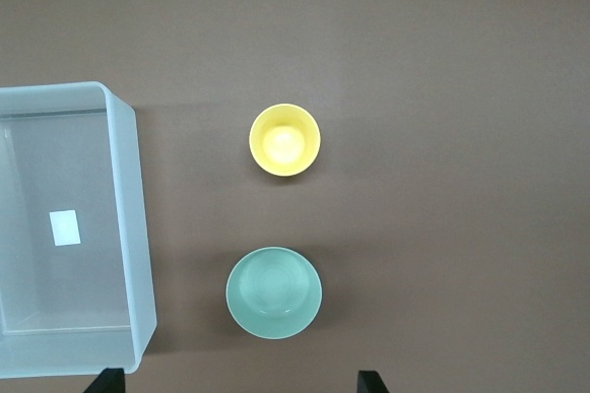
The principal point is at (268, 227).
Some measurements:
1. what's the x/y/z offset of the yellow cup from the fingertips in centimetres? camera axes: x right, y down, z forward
(3.0, -18.0, 33.2)
